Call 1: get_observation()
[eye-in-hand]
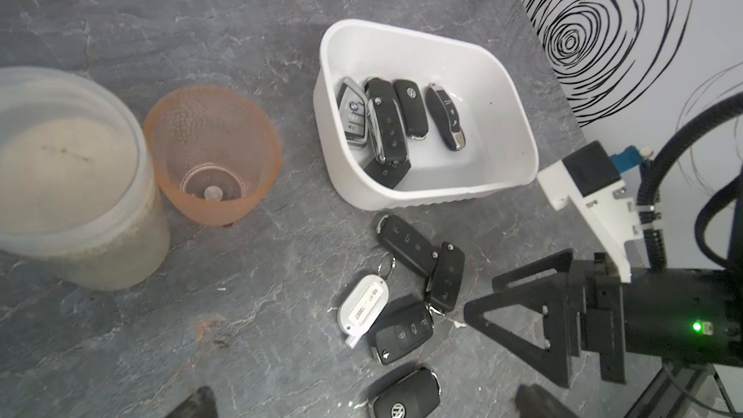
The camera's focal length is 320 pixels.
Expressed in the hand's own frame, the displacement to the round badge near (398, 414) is 2.6 cm right, 15.5 cm down and 9.8 cm forward.
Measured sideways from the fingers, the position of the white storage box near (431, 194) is 5.6 cm right.
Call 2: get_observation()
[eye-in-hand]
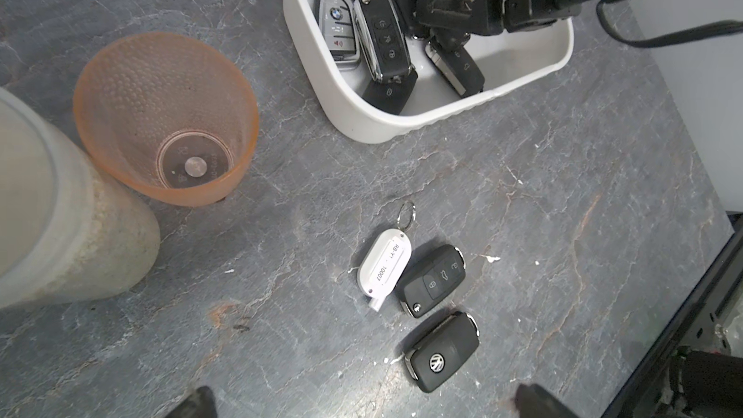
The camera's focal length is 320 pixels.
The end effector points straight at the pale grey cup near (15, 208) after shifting 9.8 cm left and 5.1 cm up.
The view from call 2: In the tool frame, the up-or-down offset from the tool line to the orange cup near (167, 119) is 5.1 cm up.
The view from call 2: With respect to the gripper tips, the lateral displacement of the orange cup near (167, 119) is 12.5 cm left.
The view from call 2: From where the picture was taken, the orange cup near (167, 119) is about 20.0 cm away.
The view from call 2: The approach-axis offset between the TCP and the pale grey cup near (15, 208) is 1.8 cm.
